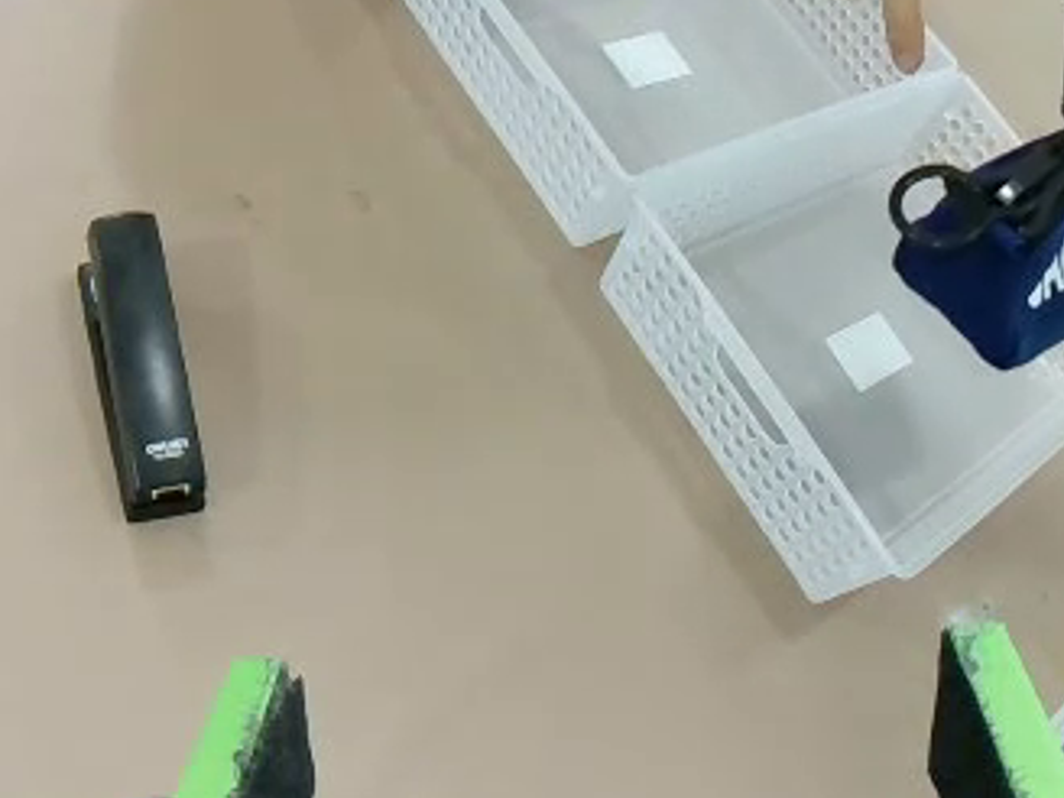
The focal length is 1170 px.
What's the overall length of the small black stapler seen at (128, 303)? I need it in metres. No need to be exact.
Best guess, 0.12 metres.

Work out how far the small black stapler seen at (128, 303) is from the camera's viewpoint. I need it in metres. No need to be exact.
0.43 metres or so.

